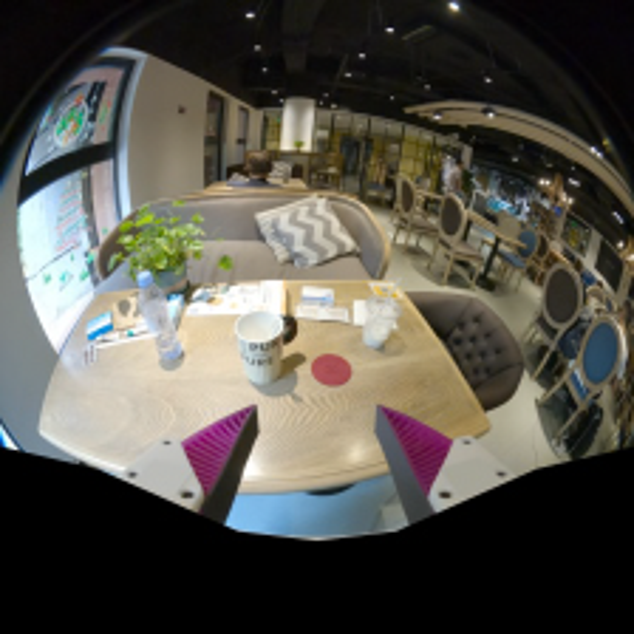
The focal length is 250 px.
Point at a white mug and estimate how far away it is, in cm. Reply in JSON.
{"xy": [261, 352], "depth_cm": 41.5}
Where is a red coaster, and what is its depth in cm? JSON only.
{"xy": [332, 369], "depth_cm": 53.5}
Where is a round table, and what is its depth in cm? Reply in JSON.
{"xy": [171, 420], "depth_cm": 37.9}
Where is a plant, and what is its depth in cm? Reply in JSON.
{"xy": [159, 256], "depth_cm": 54.0}
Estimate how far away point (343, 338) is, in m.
0.617
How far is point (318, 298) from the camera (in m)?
0.715
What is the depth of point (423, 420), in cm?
44.1
